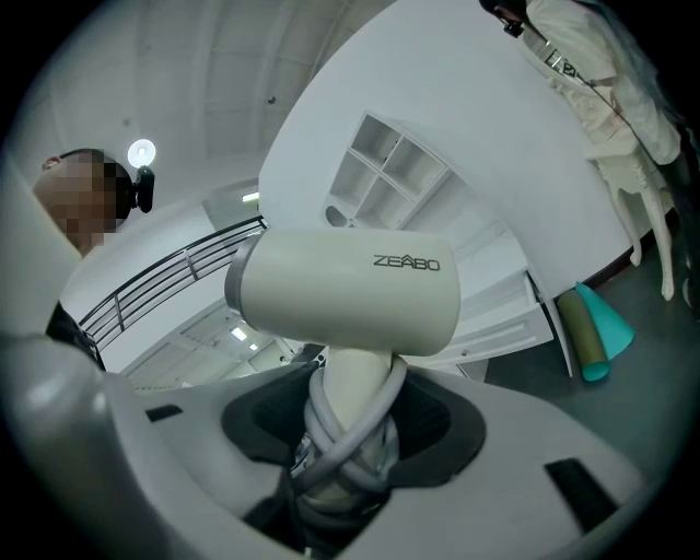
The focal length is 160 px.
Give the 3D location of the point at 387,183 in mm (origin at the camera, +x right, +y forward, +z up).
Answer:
(281, 1166, 764)

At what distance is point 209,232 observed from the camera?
2.61m

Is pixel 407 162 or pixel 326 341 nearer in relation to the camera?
pixel 326 341

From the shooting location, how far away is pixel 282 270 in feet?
0.27

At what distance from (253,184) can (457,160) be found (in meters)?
4.68

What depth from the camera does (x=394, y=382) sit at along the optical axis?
0.258 ft

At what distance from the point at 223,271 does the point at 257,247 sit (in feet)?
9.14

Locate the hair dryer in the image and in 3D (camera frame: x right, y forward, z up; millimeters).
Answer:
[350,290], at (-1, 79, -5)

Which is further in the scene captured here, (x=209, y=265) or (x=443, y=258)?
(x=209, y=265)

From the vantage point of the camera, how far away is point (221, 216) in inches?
137.01

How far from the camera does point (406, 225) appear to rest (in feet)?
4.19

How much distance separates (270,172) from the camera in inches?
84.83

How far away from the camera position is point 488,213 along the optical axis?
2.737ft

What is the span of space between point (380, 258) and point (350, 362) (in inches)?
2.28

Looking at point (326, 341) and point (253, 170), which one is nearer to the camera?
point (326, 341)

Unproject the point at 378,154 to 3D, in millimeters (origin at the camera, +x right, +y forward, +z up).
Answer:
(214, 1107, 995)

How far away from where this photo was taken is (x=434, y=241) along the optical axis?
9.2 cm

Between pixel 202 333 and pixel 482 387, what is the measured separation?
396.3 cm
